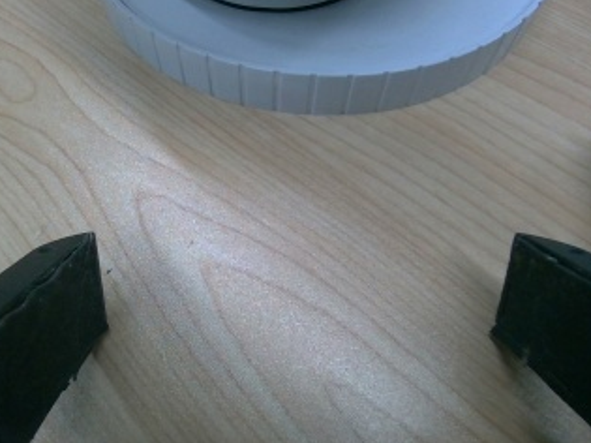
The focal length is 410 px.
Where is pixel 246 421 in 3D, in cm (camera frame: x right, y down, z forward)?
(-1.0, 4.2, 8.4)

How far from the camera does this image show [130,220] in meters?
0.104

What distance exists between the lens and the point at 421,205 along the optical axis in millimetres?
111

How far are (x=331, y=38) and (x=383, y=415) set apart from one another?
10.0cm

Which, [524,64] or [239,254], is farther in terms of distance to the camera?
[524,64]

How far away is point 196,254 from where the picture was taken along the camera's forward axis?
0.101 metres

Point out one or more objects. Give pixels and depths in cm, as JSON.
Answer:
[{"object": "white bowl", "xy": [318, 61], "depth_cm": 11.4}]

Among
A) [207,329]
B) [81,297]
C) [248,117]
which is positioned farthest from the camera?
[248,117]

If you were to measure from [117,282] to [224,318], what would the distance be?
28 mm

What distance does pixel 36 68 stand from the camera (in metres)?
0.126

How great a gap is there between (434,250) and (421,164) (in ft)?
0.086

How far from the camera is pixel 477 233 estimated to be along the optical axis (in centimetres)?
10.8

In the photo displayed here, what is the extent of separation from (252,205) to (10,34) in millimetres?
109

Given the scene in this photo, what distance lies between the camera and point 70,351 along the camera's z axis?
68 millimetres

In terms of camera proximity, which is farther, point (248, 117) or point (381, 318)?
point (248, 117)

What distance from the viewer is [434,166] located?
11.7 centimetres

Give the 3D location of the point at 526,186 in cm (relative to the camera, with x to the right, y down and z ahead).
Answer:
(6.3, -0.9, 11.6)

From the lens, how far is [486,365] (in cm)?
9.3
